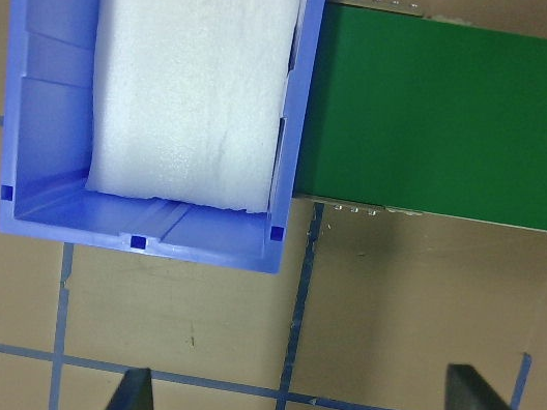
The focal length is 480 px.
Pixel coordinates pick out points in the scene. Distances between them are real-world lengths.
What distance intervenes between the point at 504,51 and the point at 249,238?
0.800ft

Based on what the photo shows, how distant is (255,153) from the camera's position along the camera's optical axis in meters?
0.426

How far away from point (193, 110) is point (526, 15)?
311mm

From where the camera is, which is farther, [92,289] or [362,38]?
[92,289]

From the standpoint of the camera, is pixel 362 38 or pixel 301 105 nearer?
pixel 301 105

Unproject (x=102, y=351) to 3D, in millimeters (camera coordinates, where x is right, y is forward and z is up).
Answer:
(-180, 497, -154)

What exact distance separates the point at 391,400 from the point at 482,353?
0.105 m

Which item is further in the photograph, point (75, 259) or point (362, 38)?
point (75, 259)

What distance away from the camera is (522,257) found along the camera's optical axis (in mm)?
480

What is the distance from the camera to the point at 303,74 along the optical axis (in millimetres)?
311

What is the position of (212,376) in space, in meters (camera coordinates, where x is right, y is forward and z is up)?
(-0.064, 0.502, -0.180)

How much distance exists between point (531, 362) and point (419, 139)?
28.5 centimetres

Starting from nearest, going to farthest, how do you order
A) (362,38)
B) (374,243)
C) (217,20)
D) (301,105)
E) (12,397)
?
(301,105)
(362,38)
(217,20)
(374,243)
(12,397)

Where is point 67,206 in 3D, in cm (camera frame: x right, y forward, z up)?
(-16.6, 38.3, -0.1)

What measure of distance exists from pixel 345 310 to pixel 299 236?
90 mm

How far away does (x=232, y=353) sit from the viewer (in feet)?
1.632

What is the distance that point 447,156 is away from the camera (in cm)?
38.8

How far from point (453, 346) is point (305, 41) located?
35.2cm

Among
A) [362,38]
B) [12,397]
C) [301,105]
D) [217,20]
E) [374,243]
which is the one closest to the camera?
[301,105]

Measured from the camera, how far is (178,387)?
1.655ft

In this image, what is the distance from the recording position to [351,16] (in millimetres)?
370

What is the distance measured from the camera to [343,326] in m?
0.492

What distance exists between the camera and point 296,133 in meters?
0.320
